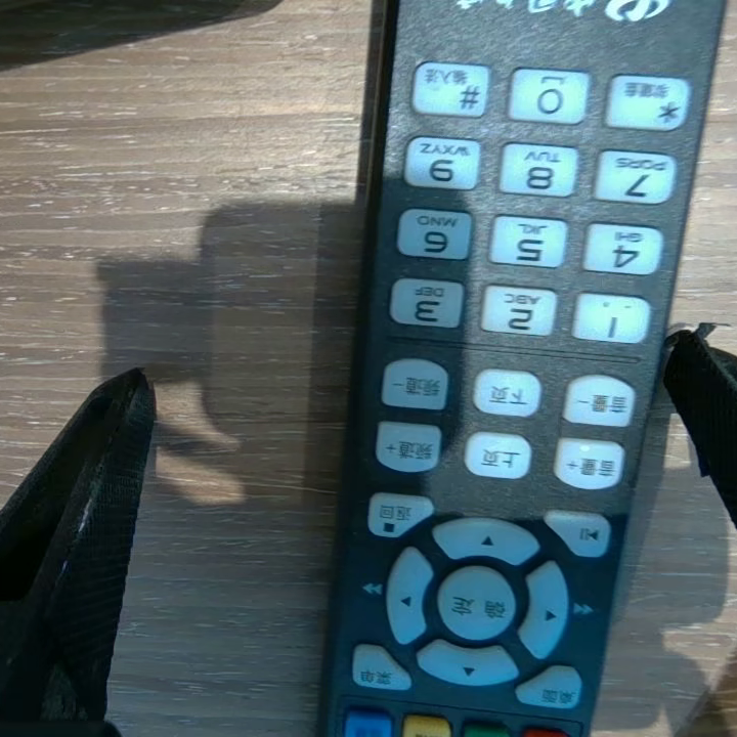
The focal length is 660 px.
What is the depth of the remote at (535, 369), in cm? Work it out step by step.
True size: about 5.0 cm
Edges: (354, 353), (658, 380)
Apparent size = sqrt((658 - 354)^2 + (380 - 353)^2) = 305 px
Depth = focal length * true size / apparent size = 660 * 5.0 / 305 = 10.8 cm
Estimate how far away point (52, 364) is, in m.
0.125
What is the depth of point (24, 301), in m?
0.124
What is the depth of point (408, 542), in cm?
11.5
